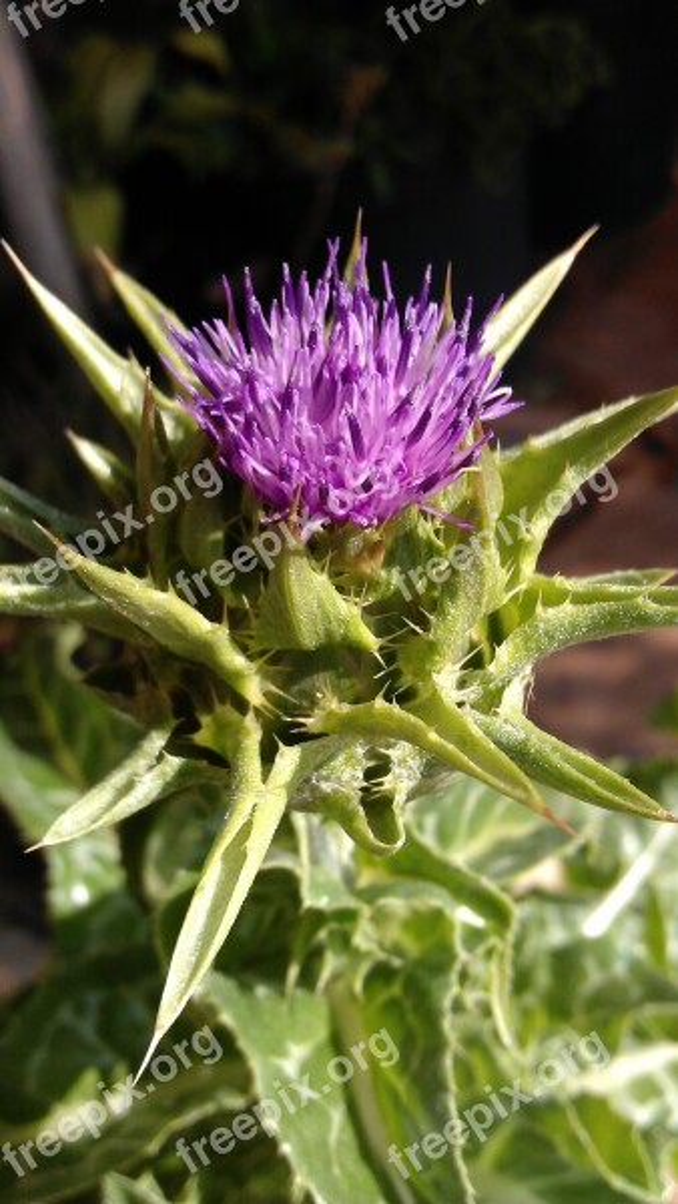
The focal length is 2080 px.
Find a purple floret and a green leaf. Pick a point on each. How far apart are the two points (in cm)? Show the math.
Purple floret: at (342, 396), depth ≈ 25.4 cm
Green leaf: at (227, 869), depth ≈ 24.5 cm
Gap in the image plane ≈ 5.8 cm
Depth gap = 25.4 - 24.5 = 0.9 cm
Total distance = √(gap in the image plane² + depth gap²) = √(5.8² + 0.9²) = 5.9 cm
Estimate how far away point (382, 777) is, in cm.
26.1
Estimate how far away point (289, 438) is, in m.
0.253
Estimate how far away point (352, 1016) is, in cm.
31.1
